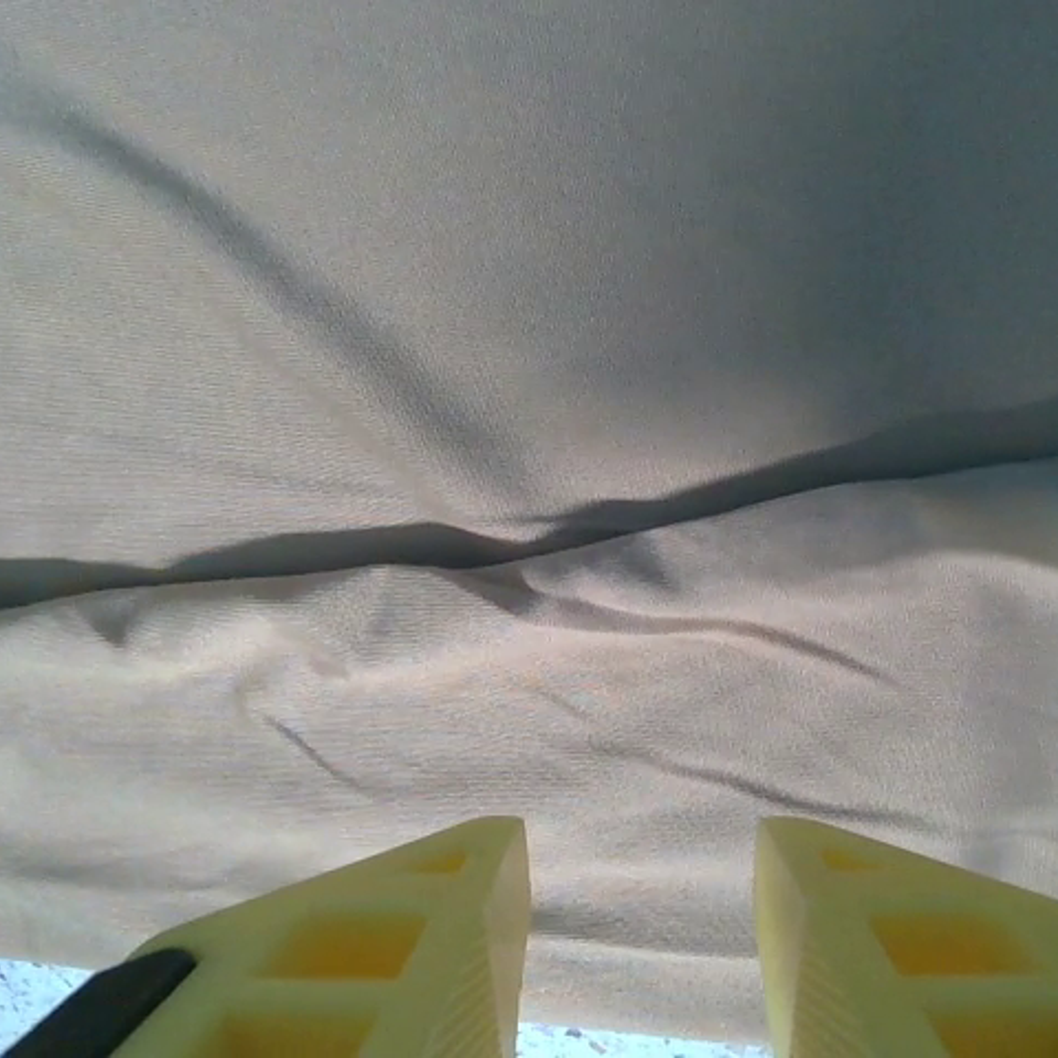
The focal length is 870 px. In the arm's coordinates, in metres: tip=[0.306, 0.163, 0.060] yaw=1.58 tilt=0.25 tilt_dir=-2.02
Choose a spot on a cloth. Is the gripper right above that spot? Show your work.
Cloth: pixel (624, 331)
Where the gripper would land: (707, 647)
Offset right in the picture ~ -0.013 m
Offset up in the picture ~ 0.049 m
Picture right, in the arm's axes = (cos(yaw), sin(yaw)) = (cos(1.58), sin(1.58)) = (-0.009, 1.000)
Picture up, in the arm's axes = (-sin(yaw), cos(yaw)) = (-1.000, -0.009)
Move = offset right * picture right + offset up * picture up = -0.013 * (-0.009, 1.000) + 0.049 * (-1.000, -0.009) = (-0.049, -0.013) m
Target = tip + move = (0.306, 0.163) + (-0.049, -0.013) = (0.257, 0.150) m
Length of the move = sqrt((-0.049)**2 + (-0.013)**2) = 0.051 m
Lined up (within 0.02 m)? 0.051 >= 0.02, so no
